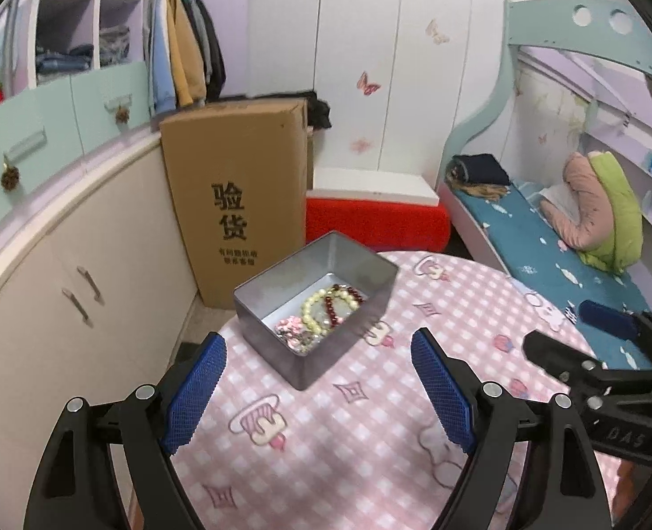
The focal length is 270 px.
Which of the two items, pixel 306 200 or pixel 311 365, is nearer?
pixel 311 365

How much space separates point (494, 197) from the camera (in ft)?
4.115

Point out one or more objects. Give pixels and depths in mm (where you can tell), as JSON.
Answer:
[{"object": "round desk", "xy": [321, 436], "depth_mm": 204}, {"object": "pink trinket", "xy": [292, 325], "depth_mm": 280}, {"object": "dark red bead bracelet", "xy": [343, 303]}, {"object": "cream bead bracelet", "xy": [321, 310]}]

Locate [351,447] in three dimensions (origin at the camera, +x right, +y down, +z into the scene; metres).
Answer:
(0.023, 0.155, 0.196)

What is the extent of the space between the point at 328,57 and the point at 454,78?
0.689m

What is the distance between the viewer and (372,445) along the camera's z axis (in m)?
0.198

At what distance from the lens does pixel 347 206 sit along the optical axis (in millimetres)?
1254

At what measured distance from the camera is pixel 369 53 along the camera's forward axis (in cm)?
106.6

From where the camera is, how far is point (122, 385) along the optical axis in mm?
564

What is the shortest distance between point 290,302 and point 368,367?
11.8 centimetres

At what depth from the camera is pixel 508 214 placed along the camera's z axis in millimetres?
1160

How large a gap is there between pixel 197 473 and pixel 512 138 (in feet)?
6.451

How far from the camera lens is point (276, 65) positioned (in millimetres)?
1102

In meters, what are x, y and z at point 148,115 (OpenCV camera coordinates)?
(-0.622, -0.533, 0.716)

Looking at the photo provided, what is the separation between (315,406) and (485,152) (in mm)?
1723

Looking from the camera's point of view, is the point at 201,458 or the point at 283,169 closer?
the point at 201,458

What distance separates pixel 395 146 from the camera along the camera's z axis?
55.52 inches

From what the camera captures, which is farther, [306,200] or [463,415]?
[306,200]
